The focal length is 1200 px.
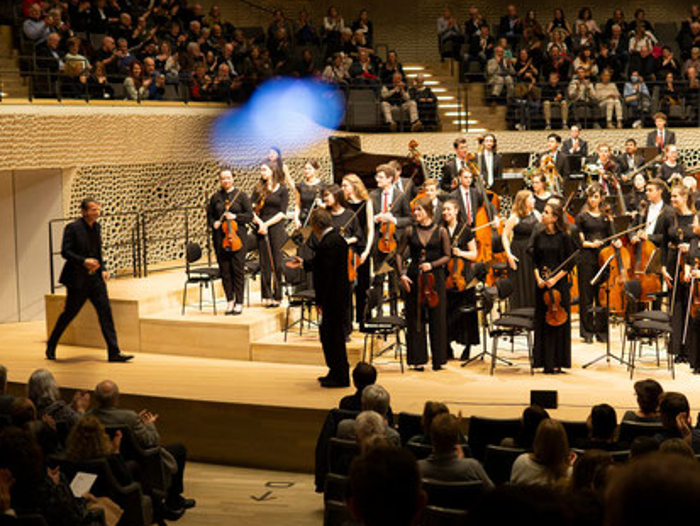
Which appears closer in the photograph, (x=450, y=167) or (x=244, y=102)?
(x=450, y=167)

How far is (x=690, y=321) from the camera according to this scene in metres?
10.2

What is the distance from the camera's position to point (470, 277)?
1060cm

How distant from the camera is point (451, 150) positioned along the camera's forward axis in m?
18.4

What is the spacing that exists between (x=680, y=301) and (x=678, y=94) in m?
10.2

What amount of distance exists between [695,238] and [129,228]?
24.8 ft

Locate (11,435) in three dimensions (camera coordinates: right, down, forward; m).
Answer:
(-1.45, 0.74, 5.22)

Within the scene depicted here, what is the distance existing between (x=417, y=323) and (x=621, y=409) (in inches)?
91.0

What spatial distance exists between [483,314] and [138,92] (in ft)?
21.0

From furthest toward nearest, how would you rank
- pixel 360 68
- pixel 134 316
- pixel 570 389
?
pixel 360 68 > pixel 134 316 > pixel 570 389

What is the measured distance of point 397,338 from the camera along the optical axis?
10844 millimetres

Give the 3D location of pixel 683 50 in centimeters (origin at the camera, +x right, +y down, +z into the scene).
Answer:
(594, -379, 2111)

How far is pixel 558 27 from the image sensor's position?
21070 mm

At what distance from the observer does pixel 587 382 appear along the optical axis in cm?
999

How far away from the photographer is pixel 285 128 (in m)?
17.0

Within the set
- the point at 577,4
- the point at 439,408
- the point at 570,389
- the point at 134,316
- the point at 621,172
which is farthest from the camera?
the point at 577,4

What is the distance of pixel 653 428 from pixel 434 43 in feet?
61.0

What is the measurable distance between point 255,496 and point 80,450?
2.25 m

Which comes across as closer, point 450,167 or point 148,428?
point 148,428

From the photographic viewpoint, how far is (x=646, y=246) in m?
11.2

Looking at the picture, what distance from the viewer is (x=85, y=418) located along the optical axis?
21.0 feet

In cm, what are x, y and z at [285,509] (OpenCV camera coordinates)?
(-43, 164, 800)

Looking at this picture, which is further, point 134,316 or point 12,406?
point 134,316
